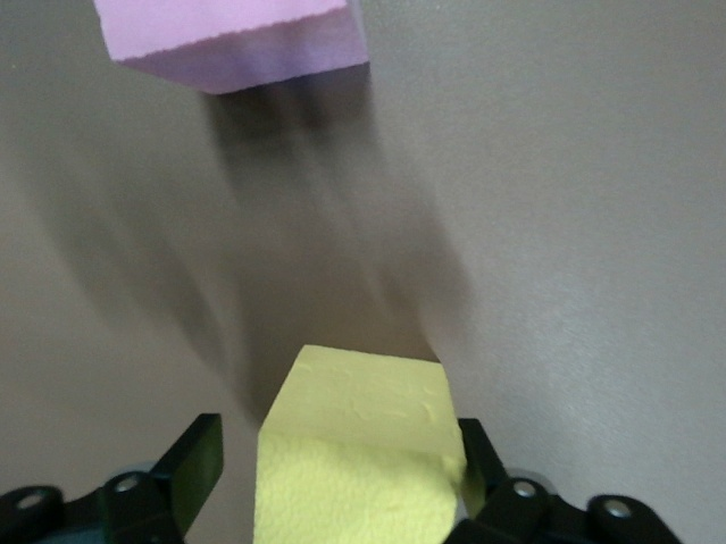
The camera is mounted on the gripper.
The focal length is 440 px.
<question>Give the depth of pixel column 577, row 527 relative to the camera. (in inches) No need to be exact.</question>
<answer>4</answer>
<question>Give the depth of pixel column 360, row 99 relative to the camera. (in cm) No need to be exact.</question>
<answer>16</answer>
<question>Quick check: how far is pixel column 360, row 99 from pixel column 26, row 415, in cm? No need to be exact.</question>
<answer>21</answer>
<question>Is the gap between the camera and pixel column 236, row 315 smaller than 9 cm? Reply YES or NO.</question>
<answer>NO</answer>
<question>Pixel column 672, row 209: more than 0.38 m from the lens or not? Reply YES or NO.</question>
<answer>NO</answer>
